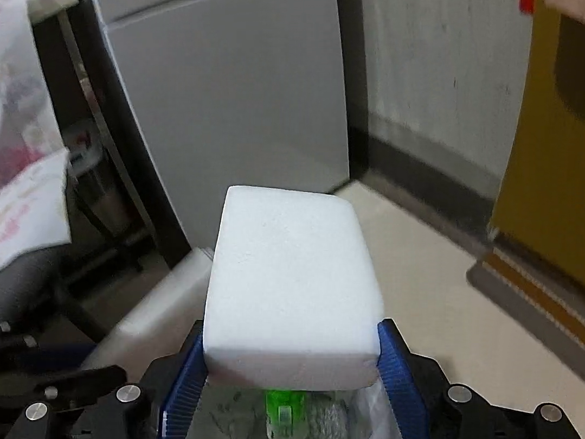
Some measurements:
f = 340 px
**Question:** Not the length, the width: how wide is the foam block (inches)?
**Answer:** 2.6 in

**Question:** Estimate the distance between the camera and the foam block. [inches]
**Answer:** 4.6 in

